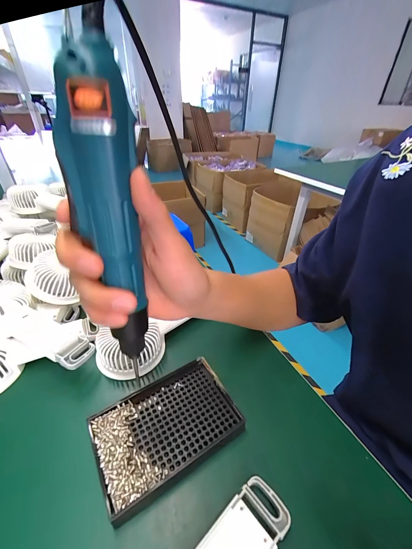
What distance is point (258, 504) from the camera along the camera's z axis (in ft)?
0.643

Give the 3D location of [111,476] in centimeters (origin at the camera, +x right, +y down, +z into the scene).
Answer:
(-8.2, 17.6, 20.9)

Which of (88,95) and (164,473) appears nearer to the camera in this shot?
(88,95)

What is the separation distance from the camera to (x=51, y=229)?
0.454m

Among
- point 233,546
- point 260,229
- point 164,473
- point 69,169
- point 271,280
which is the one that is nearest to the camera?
point 69,169

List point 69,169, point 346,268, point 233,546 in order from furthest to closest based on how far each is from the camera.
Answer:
point 346,268
point 233,546
point 69,169

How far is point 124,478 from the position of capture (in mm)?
210

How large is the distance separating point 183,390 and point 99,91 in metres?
0.277

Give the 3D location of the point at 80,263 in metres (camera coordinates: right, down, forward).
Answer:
(-0.081, -0.007, 0.155)

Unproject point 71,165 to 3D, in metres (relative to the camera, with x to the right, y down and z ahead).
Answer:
(-0.078, -0.064, 0.141)

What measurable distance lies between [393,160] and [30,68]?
190.8cm

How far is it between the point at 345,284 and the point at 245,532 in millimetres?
247

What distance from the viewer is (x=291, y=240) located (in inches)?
52.61

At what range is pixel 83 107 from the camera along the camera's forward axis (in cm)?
12.4

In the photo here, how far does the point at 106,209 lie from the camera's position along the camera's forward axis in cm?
14.9

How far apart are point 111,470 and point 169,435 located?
0.056 meters

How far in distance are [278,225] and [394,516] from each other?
1.918 meters

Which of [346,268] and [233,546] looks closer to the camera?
[233,546]

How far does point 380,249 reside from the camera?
25.1 cm

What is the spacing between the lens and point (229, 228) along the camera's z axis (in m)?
2.275

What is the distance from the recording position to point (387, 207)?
9.44 inches

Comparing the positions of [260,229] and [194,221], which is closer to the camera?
[194,221]

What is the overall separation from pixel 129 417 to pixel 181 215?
150.4 centimetres
